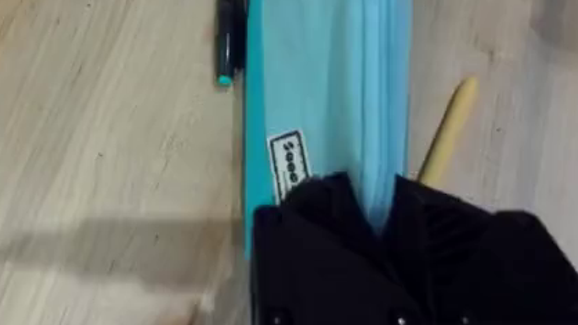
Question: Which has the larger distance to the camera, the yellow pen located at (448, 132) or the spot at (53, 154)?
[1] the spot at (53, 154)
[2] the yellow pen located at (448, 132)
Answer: [2]

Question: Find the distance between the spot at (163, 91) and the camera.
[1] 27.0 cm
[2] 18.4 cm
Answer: [1]

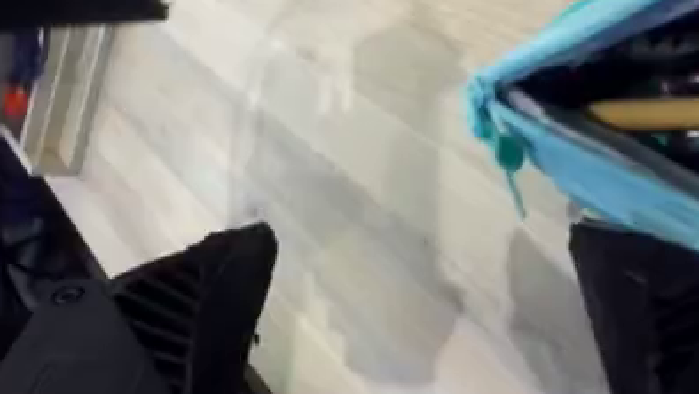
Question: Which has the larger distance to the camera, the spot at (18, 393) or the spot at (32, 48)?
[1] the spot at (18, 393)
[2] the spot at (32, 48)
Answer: [2]

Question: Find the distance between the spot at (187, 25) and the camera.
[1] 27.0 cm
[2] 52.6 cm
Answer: [2]

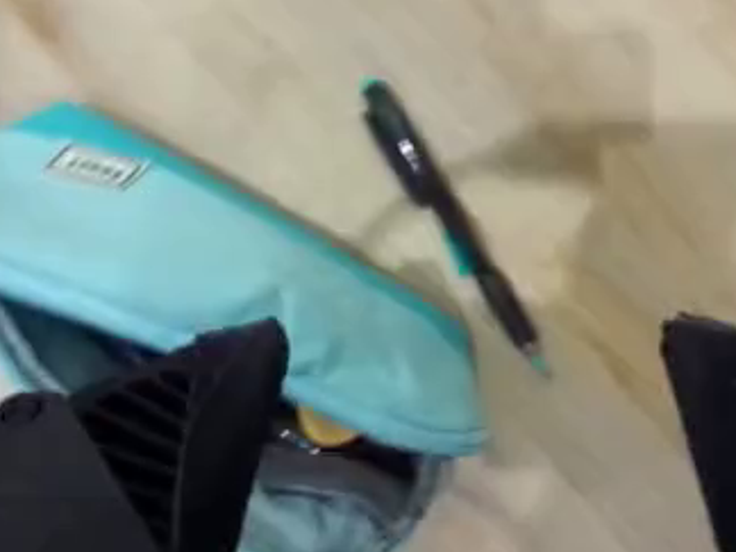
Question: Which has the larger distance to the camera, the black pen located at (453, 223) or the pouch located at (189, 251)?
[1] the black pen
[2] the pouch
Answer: [1]

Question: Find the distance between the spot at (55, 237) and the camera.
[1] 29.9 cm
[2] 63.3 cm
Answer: [1]

